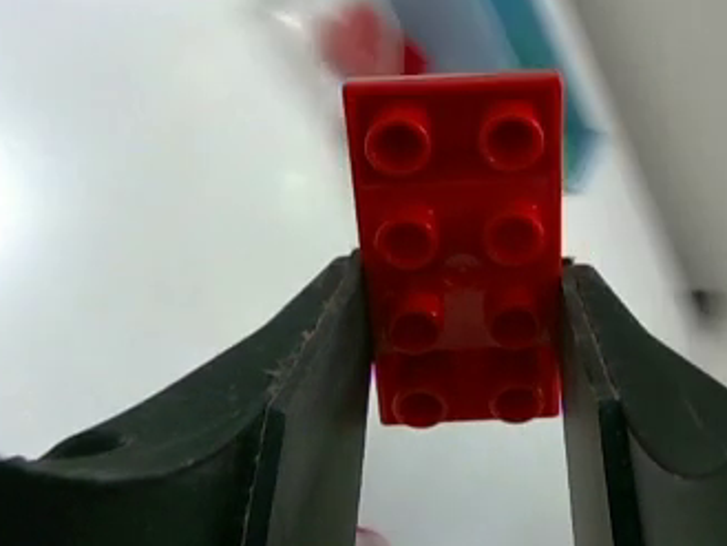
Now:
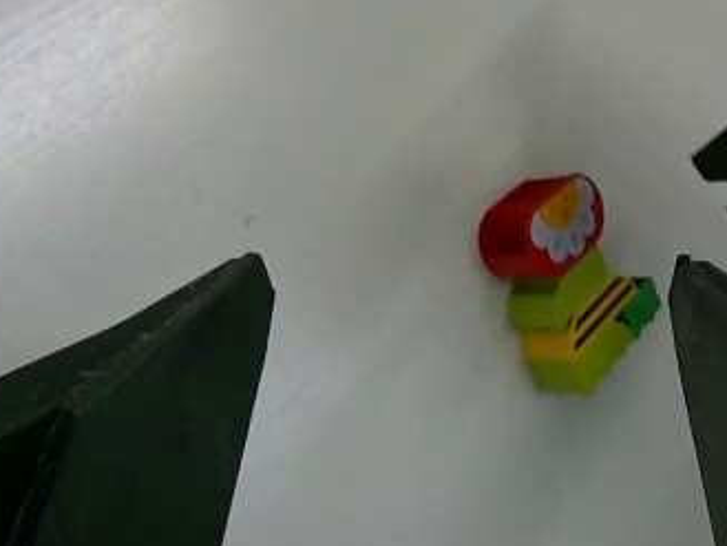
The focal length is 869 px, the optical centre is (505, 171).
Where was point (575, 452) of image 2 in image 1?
out of view
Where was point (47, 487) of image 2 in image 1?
on the gripper
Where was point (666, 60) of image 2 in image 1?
hidden
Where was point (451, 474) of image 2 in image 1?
out of view
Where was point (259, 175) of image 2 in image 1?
out of view
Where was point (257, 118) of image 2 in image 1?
out of view
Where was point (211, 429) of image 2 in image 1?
on the gripper
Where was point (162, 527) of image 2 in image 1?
on the gripper
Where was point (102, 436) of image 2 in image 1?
on the gripper
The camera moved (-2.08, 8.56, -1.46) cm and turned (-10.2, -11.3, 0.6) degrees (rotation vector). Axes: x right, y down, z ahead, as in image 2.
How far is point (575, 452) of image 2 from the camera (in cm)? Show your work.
Same point in image 1: out of view, so can't triangulate
Estimated depth ≈ 45.4 cm
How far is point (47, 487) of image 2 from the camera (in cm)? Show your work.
Same point in image 1: it moves with the camera, so can't triangulate
Estimated depth ≈ 7.9 cm
